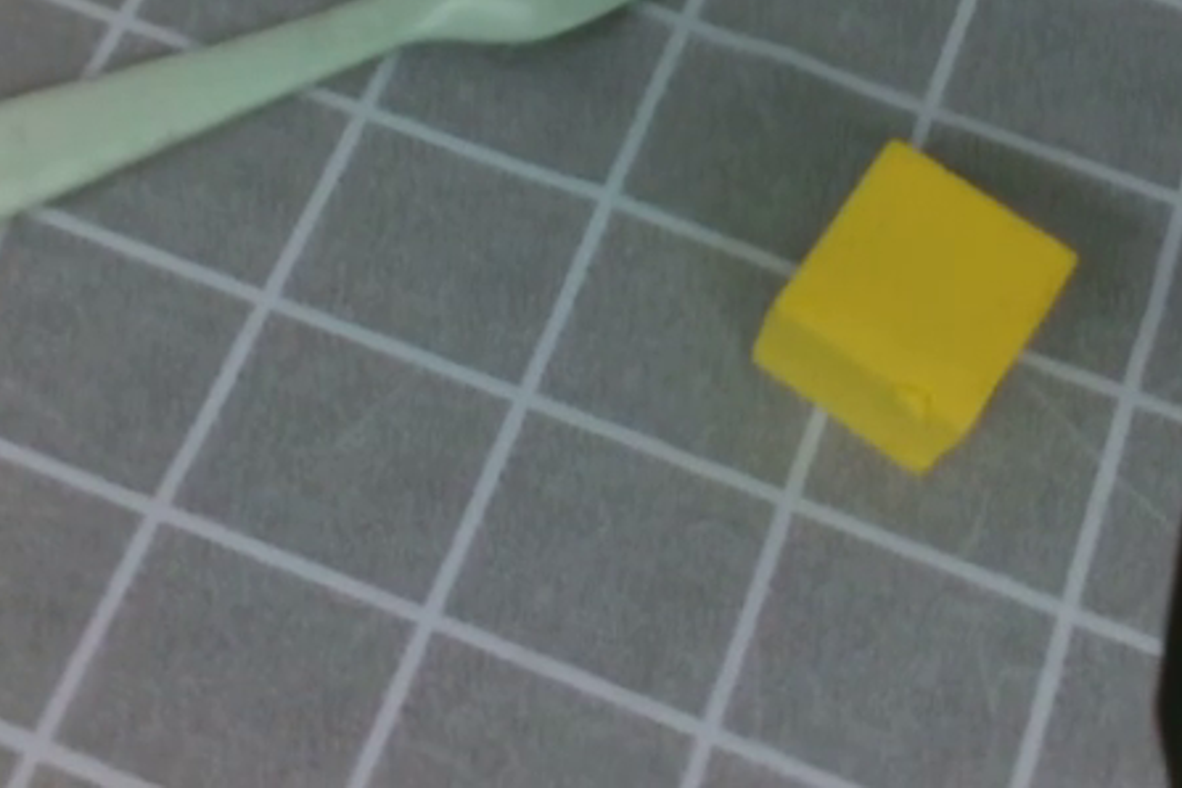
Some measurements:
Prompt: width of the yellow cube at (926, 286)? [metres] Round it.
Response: 0.03 m

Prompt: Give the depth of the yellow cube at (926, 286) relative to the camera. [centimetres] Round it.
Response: 25 cm

